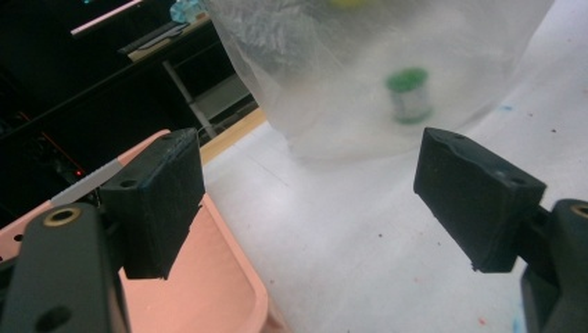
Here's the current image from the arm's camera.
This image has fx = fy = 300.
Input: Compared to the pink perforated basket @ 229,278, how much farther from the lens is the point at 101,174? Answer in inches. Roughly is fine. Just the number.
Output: 3
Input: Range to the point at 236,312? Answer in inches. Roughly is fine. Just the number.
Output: 9
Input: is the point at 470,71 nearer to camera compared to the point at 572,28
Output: yes
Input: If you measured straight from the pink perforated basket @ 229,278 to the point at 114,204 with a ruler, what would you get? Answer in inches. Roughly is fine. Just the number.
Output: 8
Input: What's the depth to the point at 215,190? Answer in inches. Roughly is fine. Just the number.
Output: 15
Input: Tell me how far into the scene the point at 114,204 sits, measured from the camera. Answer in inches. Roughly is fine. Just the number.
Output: 3
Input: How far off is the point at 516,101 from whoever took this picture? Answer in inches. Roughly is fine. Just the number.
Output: 11
